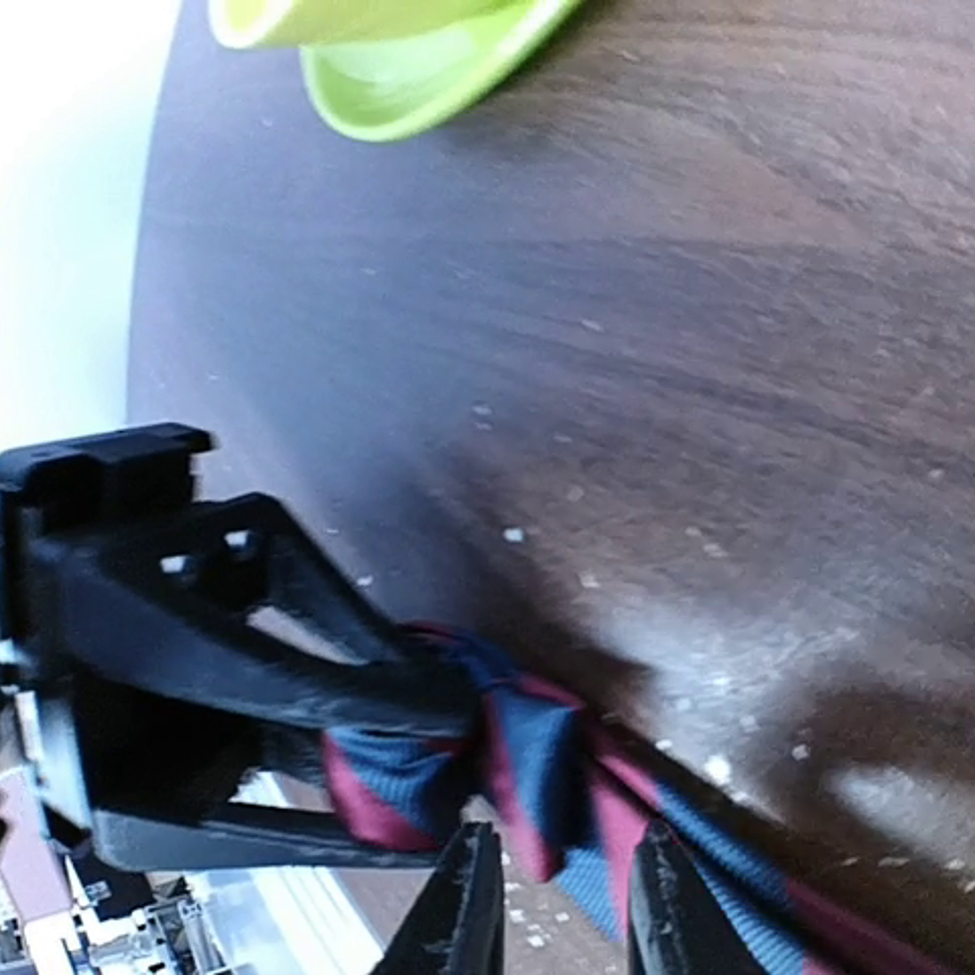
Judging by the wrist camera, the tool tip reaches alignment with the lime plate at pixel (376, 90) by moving up.
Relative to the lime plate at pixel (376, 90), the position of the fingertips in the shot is lower.
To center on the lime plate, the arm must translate left.
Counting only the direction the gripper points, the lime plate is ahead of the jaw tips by 11 cm.
